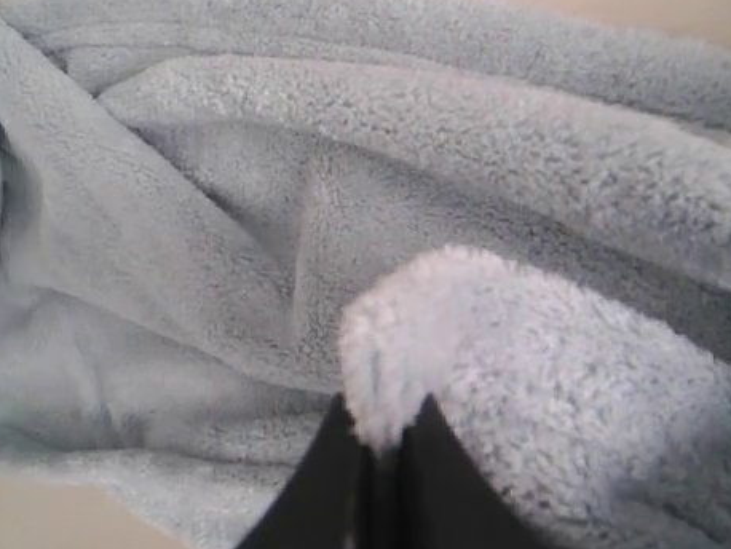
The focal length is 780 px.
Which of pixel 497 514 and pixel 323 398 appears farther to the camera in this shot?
pixel 323 398

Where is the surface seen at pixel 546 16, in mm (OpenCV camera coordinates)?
(38, -54, 163)

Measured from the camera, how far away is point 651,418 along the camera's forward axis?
0.13 metres

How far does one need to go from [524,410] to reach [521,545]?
0.05m

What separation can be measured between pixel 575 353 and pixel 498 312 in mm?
15

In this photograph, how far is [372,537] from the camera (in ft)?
0.32

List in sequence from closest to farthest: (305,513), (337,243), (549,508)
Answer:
1. (305,513)
2. (549,508)
3. (337,243)

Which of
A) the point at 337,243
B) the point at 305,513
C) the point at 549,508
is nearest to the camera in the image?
the point at 305,513

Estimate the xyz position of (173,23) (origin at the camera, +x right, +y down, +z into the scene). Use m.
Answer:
(-0.054, -0.071, 0.220)

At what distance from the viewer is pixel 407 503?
0.294 feet

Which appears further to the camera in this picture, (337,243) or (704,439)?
(337,243)

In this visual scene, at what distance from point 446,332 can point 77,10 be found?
0.18 m

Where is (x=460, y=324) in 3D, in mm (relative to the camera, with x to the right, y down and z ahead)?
(15, 8, 128)

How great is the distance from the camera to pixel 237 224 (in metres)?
0.22

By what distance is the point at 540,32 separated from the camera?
0.16m

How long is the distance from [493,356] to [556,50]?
0.07 metres

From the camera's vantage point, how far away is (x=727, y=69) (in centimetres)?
14.3

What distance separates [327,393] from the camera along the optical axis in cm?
20.8

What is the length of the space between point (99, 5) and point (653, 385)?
0.639ft

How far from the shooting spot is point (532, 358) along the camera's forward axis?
0.430 ft

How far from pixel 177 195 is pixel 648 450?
0.480 feet

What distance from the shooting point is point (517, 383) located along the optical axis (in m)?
0.13

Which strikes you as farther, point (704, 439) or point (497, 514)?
point (704, 439)
